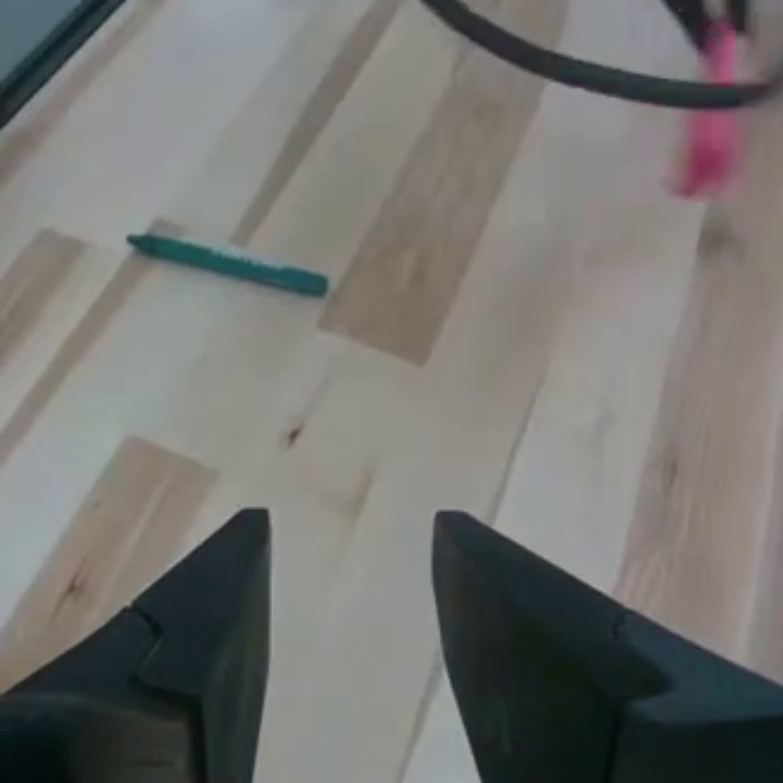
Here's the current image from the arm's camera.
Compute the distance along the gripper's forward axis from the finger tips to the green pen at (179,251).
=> 23.5 centimeters
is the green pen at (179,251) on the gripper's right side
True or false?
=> false
